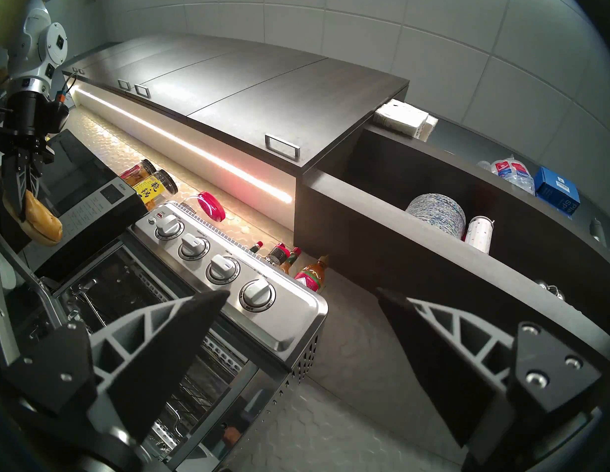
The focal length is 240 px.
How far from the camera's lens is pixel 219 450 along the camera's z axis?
230 millimetres

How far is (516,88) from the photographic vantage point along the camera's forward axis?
1201 millimetres

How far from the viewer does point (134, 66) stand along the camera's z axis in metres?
1.076

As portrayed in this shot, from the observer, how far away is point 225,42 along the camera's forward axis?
1331 millimetres

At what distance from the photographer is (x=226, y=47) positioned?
1.259 m

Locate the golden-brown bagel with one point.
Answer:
[42,220]

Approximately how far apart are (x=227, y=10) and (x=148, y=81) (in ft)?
5.872

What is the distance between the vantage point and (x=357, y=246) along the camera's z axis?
0.648 m

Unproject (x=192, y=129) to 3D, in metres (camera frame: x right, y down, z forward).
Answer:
(-0.379, -0.362, 0.769)

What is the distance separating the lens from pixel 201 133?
0.759m

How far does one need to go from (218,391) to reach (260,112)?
75.1 cm

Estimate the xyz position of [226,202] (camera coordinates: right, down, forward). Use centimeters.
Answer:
(-32.1, -13.8, 97.6)

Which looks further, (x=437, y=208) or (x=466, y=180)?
(x=466, y=180)

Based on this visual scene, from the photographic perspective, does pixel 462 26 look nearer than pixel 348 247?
No

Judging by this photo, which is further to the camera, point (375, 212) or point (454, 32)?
point (454, 32)

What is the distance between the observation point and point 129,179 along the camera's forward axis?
2.462 feet

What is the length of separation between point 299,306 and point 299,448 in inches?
17.01

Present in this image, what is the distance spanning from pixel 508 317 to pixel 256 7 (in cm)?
269.6
